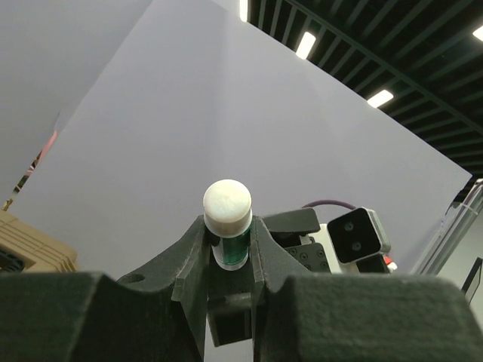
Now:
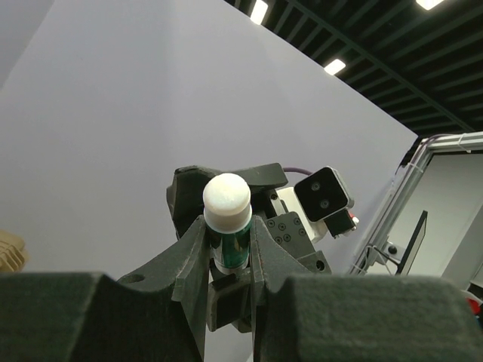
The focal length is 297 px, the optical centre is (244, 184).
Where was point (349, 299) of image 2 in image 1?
on the gripper
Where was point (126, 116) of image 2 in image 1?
[175, 143]
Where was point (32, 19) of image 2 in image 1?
[104, 56]
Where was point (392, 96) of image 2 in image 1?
[443, 128]
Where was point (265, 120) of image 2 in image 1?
[307, 152]
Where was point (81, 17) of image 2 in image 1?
[144, 54]
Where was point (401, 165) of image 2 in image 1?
[452, 205]
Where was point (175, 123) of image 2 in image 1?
[220, 151]
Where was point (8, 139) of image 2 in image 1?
[73, 159]
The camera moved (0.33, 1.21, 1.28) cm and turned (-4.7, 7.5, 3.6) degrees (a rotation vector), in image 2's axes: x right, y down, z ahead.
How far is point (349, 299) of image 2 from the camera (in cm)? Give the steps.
Match in image 1: it moves with the camera, so can't triangulate
Depth ≈ 3.2 cm
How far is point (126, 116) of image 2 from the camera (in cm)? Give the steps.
Match in image 1: (175, 143)
Lens distortion: small
Corrected for the turn = (175, 143) rotated by (4.7, -7.5, -3.6) degrees = (128, 122)
Shift in y = 122 − 116 = 6 px, too small to triangulate
Depth ≈ 74.8 cm
